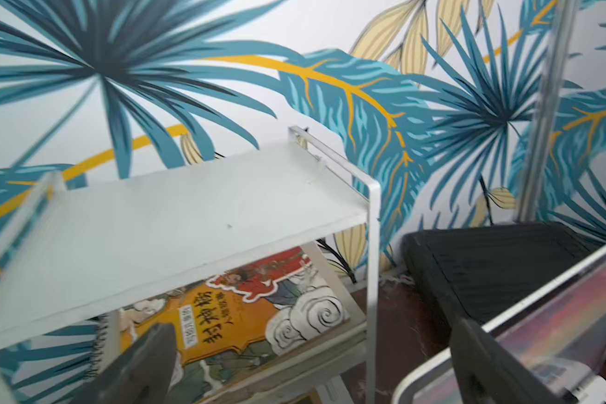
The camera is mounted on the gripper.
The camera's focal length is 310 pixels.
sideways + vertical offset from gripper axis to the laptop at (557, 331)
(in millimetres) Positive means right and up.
(173, -113)
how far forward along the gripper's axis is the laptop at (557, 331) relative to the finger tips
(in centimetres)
8.1
